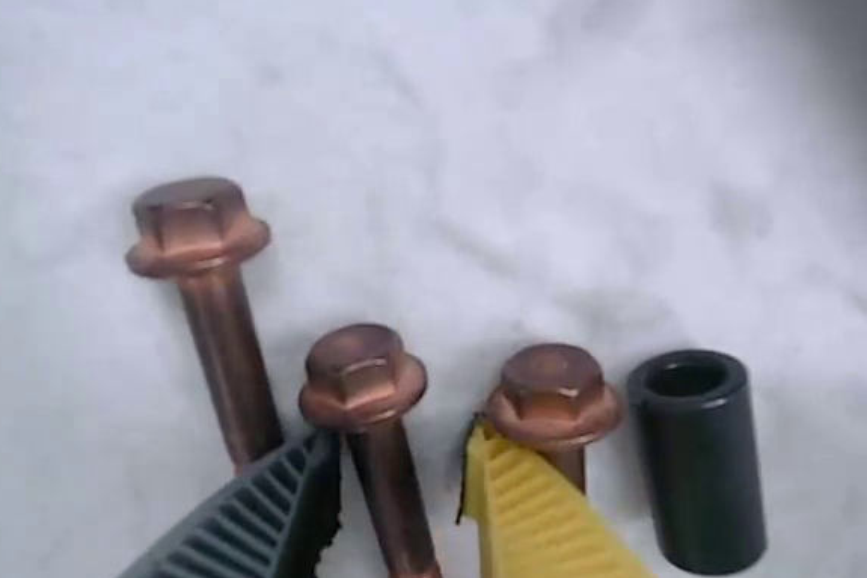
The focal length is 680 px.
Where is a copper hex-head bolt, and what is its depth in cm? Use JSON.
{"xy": [554, 403], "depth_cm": 9.9}
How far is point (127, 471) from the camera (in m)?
0.133
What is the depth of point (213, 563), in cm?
9.2
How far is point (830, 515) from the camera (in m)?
0.129
